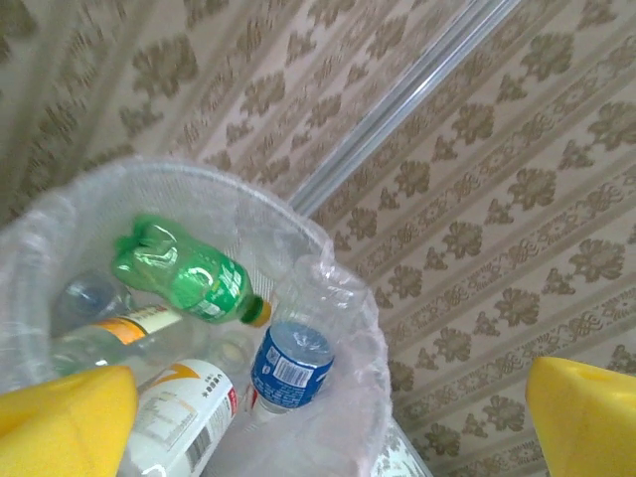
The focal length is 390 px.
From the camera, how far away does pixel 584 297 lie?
22.95 inches

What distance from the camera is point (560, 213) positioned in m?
0.59

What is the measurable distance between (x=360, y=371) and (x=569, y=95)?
0.53m

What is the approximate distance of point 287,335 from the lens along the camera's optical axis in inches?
13.13

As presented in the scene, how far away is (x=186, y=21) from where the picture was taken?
33.4 centimetres

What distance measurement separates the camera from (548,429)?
3.40 inches

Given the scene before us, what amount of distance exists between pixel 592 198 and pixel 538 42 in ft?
0.80

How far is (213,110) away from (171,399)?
1.048 ft

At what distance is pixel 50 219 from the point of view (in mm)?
205

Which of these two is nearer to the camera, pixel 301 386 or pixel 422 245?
pixel 301 386

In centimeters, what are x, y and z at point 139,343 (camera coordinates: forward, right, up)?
(28.2, -13.3, -7.6)

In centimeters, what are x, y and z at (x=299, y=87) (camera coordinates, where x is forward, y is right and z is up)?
(51.0, -2.9, 20.0)

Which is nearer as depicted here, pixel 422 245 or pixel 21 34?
pixel 21 34

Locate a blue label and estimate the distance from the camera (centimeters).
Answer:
(290, 363), 31.0 centimeters

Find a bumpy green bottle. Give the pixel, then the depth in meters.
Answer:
(184,273), 0.311 meters

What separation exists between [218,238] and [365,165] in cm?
45.4

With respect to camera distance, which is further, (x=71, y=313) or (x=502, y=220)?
(x=502, y=220)

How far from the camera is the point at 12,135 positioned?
325 millimetres

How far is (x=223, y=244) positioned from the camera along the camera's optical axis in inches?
14.22
